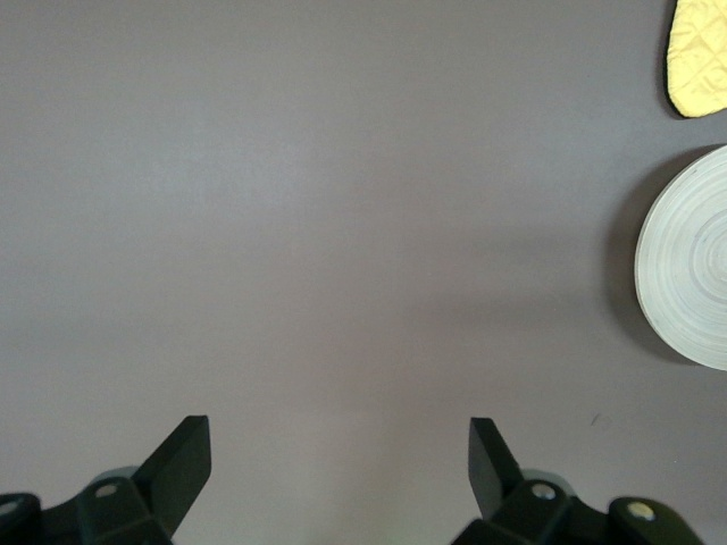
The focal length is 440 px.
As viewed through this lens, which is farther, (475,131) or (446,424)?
(446,424)

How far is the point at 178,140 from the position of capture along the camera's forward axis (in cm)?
57.4

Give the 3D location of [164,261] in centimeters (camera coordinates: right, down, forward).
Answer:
(-27.9, -2.2, 60.2)

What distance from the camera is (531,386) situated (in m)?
0.625

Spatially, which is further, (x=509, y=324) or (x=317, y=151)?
(x=509, y=324)

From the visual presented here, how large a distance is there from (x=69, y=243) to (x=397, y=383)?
0.493m

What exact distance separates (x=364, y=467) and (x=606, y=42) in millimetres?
660

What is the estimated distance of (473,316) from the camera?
609mm

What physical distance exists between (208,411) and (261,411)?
7.9cm

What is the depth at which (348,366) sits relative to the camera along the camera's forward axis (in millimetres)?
624

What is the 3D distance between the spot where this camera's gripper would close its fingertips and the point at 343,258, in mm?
441

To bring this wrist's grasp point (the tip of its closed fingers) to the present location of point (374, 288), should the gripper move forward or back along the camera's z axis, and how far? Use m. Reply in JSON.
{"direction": "forward", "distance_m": 0.439}

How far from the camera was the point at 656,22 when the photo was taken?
54.3cm

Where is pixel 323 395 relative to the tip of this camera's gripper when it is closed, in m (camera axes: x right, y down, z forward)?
(-0.053, 0.108, 0.468)

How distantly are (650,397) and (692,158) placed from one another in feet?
1.095

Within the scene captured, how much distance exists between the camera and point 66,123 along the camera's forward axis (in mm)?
573

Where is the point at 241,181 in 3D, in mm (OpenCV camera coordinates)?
(-166, -127, 581)

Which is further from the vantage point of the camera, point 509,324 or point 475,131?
point 509,324

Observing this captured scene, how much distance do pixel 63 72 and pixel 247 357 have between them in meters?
0.442

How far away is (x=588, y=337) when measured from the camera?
61.2cm

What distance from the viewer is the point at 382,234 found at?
1.936ft

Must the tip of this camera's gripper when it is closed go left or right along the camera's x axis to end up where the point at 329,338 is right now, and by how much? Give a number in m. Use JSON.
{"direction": "left", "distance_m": 0.042}

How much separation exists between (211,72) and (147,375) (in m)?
0.427

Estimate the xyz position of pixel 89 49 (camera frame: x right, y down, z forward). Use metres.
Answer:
(-0.355, -0.291, 0.557)

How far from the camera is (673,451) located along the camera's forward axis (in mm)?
638
